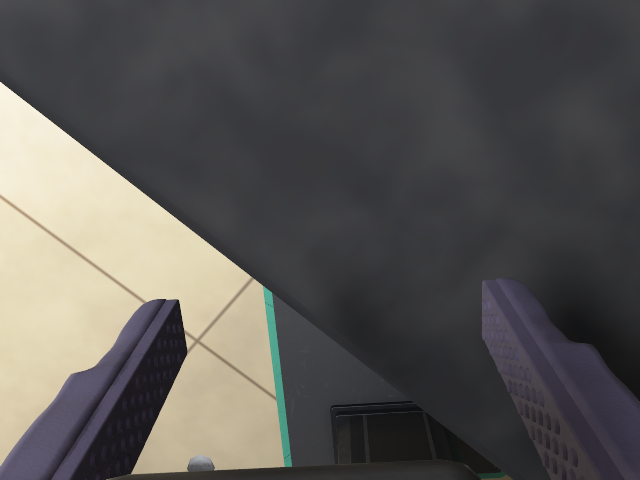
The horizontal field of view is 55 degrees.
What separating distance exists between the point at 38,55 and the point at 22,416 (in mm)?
1332

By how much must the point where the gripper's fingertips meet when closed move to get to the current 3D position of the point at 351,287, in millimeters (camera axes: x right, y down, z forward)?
(10, -1, 95)

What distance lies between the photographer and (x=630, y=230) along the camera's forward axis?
0.822 ft

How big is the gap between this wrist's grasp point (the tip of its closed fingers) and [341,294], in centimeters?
9.6

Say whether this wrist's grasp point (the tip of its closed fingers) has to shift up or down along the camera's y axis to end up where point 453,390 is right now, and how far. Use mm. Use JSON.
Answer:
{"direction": "down", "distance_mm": 47}

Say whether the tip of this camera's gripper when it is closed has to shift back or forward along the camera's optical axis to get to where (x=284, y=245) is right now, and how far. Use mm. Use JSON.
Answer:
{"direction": "forward", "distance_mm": 89}

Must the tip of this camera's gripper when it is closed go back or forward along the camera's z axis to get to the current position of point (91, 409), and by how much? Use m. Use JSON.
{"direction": "back", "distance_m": 0.051}

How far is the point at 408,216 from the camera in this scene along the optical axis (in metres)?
0.25

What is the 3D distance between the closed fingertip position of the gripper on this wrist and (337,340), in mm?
115

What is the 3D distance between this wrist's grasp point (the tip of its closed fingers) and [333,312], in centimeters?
10.0

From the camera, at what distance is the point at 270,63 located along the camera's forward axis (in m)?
0.23

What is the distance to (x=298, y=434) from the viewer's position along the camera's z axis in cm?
106.5

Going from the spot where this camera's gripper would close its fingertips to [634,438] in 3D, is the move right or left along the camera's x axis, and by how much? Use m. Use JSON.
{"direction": "right", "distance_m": 0.046}

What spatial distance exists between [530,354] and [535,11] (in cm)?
15.1

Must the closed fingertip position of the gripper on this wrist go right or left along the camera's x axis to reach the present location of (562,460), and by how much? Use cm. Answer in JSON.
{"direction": "right", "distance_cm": 3.9}

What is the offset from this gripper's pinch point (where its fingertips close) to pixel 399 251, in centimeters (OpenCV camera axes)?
(3.0, -1.6, 8.9)

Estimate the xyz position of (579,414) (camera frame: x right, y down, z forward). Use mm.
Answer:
(44, 30, 104)

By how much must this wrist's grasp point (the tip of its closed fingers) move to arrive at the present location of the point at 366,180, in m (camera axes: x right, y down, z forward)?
(0.016, -0.045, 0.079)

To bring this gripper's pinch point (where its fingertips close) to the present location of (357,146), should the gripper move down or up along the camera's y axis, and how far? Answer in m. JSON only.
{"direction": "up", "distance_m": 0.058}

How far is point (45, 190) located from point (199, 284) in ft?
1.14
